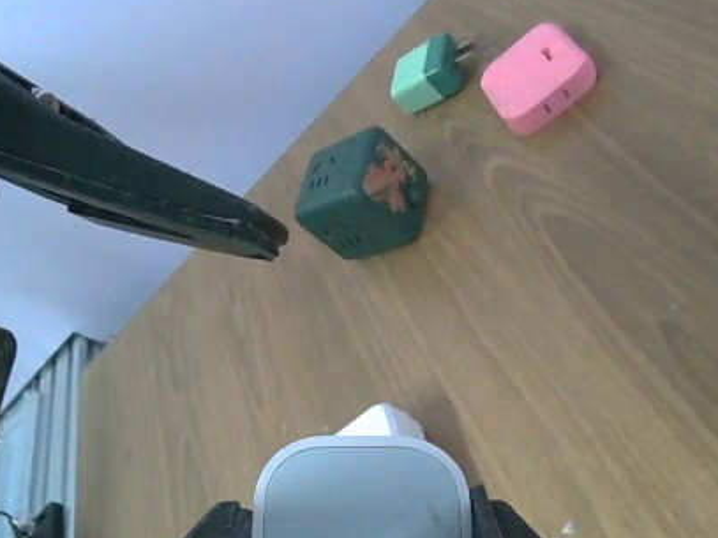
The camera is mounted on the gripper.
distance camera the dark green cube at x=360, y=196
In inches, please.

15.5 inches

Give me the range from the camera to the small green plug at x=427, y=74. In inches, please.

18.3 inches

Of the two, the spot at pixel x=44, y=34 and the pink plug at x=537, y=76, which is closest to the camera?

the pink plug at x=537, y=76

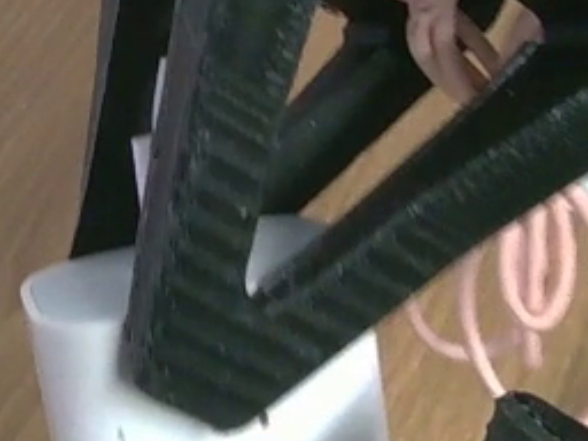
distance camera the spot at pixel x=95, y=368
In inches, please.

3.9 inches

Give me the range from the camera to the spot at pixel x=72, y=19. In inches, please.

14.9 inches

